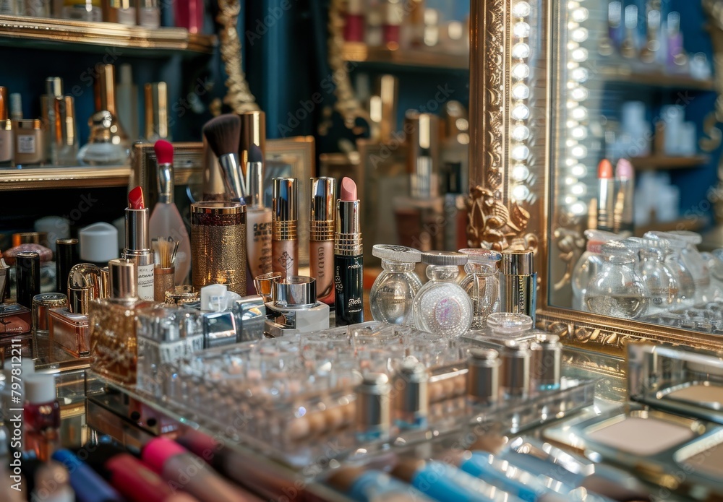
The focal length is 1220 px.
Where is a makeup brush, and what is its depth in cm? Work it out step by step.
Pixel: (170, 210)
Endpoints: (158, 141), (181, 282)
Size in pixels = √((181 - 158)² + (282 - 141)²) = 143 px
Real size ≈ 9.0 cm
Depth = focal length · real size / size in pixels = 1220 · 9.0 / 143 = 76.8 cm
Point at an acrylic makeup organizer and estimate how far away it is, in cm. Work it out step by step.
Pixel: (322, 391)
Endpoints: (116, 387), (593, 391)
Size in pixels = √((593 - 116)² + (391 - 387)²) = 477 px
Real size ≈ 23.0 cm
Depth = focal length · real size / size in pixels = 1220 · 23.0 / 477 = 58.8 cm
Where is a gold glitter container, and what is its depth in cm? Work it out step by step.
Pixel: (218, 245)
Endpoints: (215, 201), (229, 290)
Size in pixels = √((229 - 215)² + (290 - 201)²) = 90 px
Real size ≈ 5.4 cm
Depth = focal length · real size / size in pixels = 1220 · 5.4 / 90 = 73.2 cm
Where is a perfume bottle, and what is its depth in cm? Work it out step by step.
Pixel: (116, 325)
Endpoints: (112, 380), (122, 258)
Size in pixels = √((122 - 112)² + (380 - 258)²) = 122 px
Real size ≈ 6.5 cm
Depth = focal length · real size / size in pixels = 1220 · 6.5 / 122 = 65.0 cm
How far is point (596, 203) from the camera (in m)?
0.765
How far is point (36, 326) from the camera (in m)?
0.737
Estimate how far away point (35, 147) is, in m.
0.891
